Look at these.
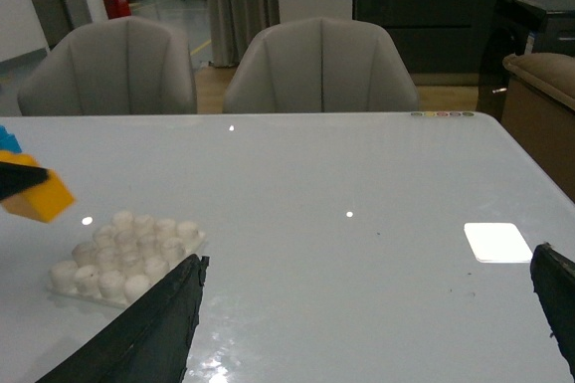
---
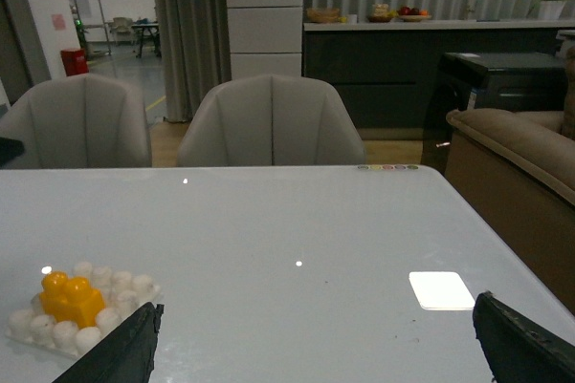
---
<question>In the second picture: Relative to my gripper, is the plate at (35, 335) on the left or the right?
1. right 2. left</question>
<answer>2.</answer>
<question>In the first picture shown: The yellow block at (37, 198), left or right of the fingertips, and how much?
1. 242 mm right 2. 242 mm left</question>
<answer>2.</answer>
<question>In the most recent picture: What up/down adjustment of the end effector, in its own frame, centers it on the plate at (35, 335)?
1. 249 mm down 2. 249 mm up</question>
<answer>1.</answer>
